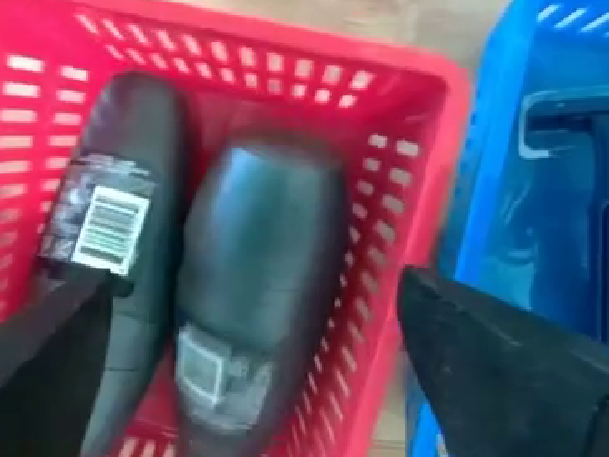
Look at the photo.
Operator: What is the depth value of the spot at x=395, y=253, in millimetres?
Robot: The spot at x=395, y=253 sits about 128 millimetres away.
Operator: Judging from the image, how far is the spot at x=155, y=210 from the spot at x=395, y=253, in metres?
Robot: approx 0.068 metres
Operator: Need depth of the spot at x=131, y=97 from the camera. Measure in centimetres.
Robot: Estimated at 15.3 centimetres.
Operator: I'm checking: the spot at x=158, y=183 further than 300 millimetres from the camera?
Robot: no
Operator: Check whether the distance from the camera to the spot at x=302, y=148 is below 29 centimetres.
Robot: yes
